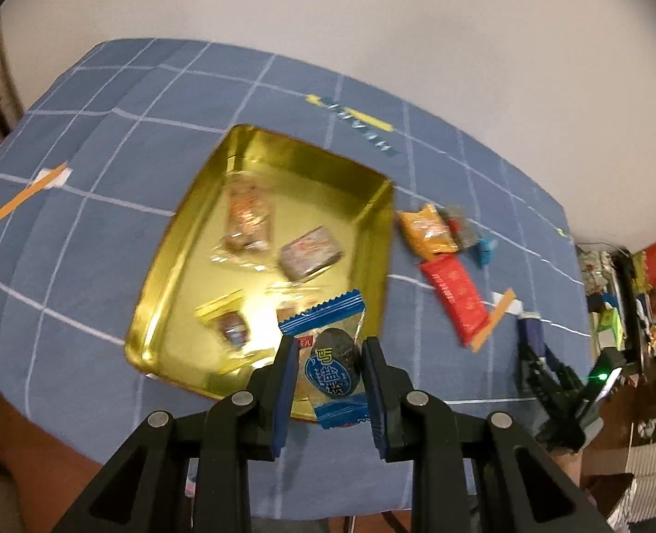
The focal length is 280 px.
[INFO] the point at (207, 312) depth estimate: 0.20 m.
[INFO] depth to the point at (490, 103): 0.41 m.
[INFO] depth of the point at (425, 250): 0.30 m.
